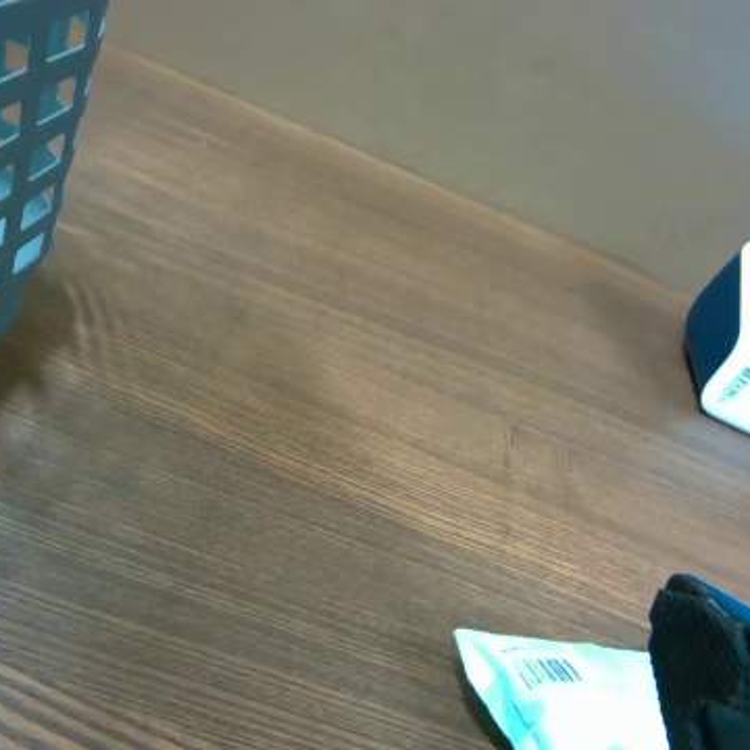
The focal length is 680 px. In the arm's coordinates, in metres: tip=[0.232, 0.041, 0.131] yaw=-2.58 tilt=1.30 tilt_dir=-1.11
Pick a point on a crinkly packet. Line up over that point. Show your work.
Crinkly packet: at (557, 684)
Going straight down, the gripper lands: below the picture
Error right in the picture ≈ 0.130 m
Error up in the picture ≈ 0.052 m
Picture right, in the arm's axes = (cos(yaw), sin(yaw)) = (cos(-2.58), sin(-2.58)) = (-0.846, -0.533)
Picture up, in the arm's axes = (-sin(yaw), cos(yaw)) = (0.533, -0.846)
Move = error right × picture right + error up × picture up = 0.130 × (-0.846, -0.533) + 0.052 × (0.533, -0.846) = (-0.082, -0.113) m
New position = tip + move = (0.232, 0.041) + (-0.082, -0.113) = (0.150, -0.072) m
Distance to move = √((-0.082)² + (-0.113)²) = 0.140 m
Lined up already (within 0.02 m)? 0.140 ≥ 0.02, so no
